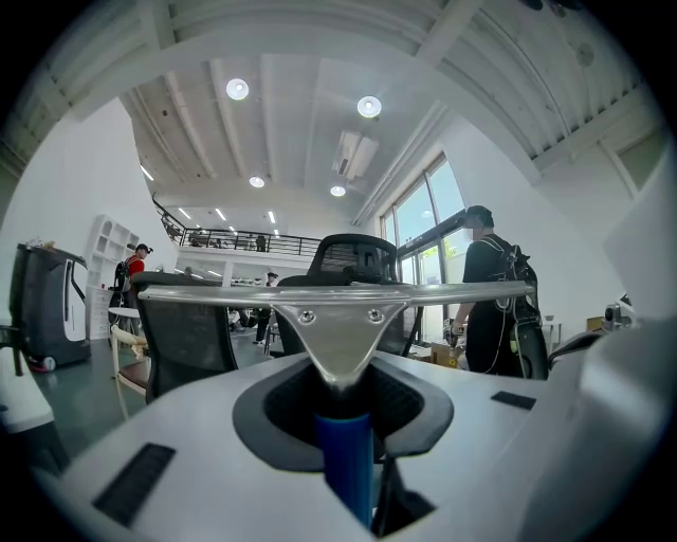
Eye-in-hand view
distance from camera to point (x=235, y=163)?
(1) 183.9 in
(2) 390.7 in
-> 1
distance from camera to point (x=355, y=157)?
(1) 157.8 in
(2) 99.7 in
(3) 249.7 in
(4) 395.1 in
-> 1
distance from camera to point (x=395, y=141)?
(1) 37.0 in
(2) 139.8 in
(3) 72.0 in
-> 2
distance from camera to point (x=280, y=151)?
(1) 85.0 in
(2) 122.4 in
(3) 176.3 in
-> 3
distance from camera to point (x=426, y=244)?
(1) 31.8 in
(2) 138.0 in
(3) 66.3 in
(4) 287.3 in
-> 2
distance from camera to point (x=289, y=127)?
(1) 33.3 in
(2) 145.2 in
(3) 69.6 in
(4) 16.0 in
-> 2
